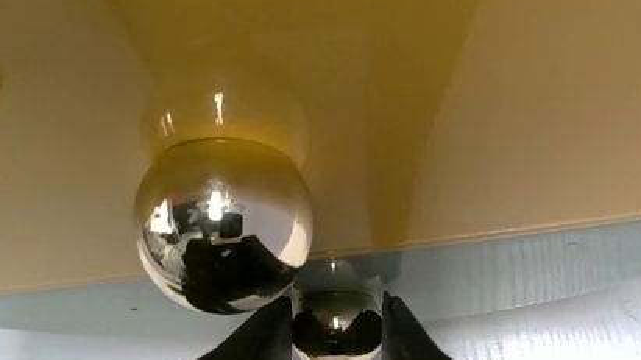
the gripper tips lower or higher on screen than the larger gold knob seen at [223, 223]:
lower
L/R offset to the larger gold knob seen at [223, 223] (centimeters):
1.1 to the left
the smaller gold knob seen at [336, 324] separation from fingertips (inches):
0.4
